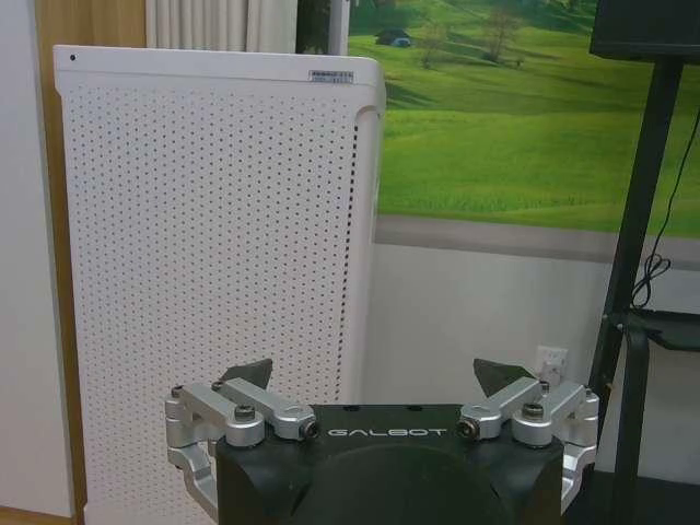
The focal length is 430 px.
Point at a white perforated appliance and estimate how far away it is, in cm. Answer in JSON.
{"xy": [222, 168], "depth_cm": 73.0}
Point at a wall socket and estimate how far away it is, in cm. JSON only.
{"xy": [550, 360], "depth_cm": 123.2}
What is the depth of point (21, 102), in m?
0.79
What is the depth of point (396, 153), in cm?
119.1
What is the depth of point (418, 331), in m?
1.29
